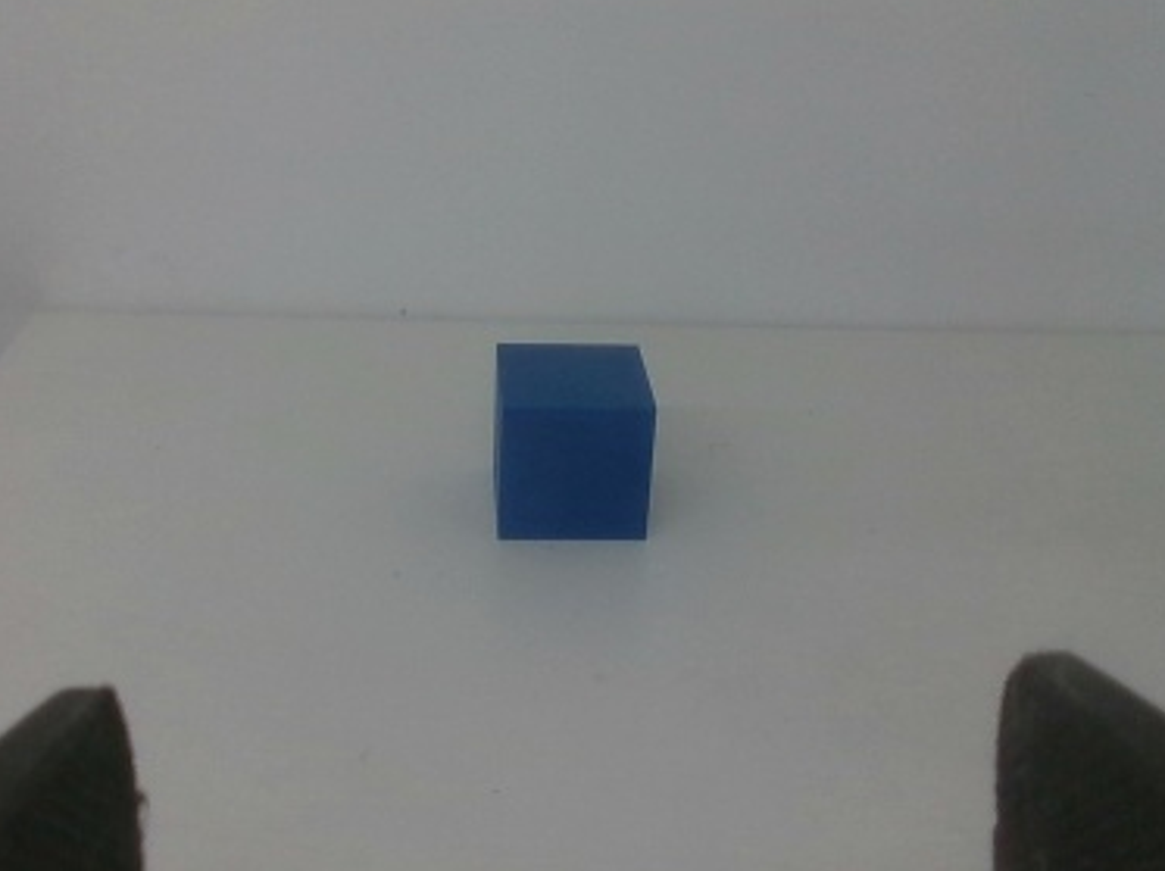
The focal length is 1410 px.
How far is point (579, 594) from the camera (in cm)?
46.1
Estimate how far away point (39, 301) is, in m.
0.645
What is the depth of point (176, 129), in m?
0.610
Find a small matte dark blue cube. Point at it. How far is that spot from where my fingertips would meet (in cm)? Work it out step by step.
Where the fingertips would meet: at (580, 780), depth ~ 11.9 cm
Small matte dark blue cube: at (573, 398), depth ~ 47.3 cm
Ahead = object depth - fingertip depth = 47.3 - 11.9 = 35.4 cm
Right of the fingertips ~ 1.0 cm
Down from the fingertips ~ -3.6 cm
Total distance = sqrt(ahead**2 + right**2 + down**2) = sqrt(35.4**2 + 1.0**2 + (-3.6)**2) = 35.6 cm
